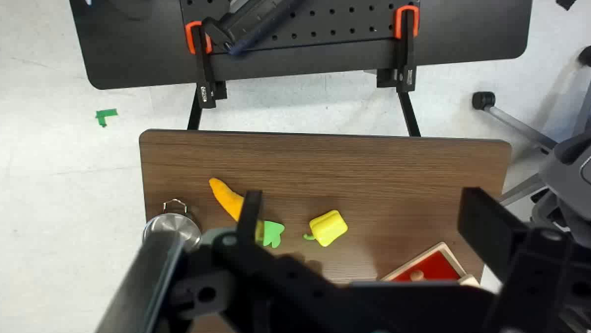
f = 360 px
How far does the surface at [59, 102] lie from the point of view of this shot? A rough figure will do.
around 1.3 m
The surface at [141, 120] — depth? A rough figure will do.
around 1.3 m
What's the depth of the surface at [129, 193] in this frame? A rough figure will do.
around 1.4 m
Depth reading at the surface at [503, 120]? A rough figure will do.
around 1.2 m
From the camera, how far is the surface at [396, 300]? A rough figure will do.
around 0.1 m
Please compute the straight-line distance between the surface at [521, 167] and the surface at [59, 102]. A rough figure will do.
around 1.7 m
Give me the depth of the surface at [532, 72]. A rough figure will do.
around 1.2 m
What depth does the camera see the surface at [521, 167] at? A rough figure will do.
around 1.3 m
